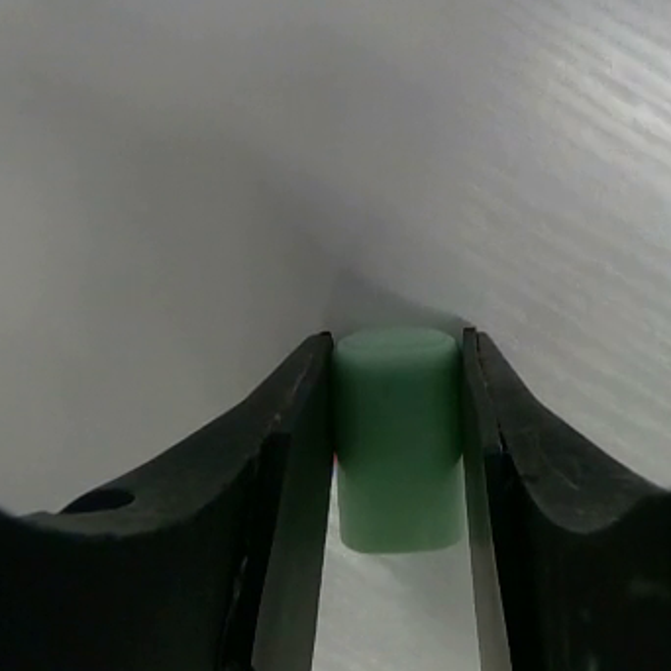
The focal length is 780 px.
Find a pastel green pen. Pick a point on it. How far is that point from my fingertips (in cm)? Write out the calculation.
Where the fingertips would meet: pixel (400, 349), depth ≈ 14.9 cm
Pastel green pen: pixel (395, 375), depth ≈ 13.5 cm
Forward = object depth - fingertip depth = 13.5 - 14.9 = -1.4 cm
Right of the fingertips ≈ 0.0 cm
Down from the fingertips ≈ 0.3 cm
Total distance = √(forward² + right² + down²) = √((-1.4)² + 0.0² + 0.3²) = 1.4 cm
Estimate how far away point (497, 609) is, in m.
0.074
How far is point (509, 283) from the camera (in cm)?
14.7
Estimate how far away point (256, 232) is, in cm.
14.6
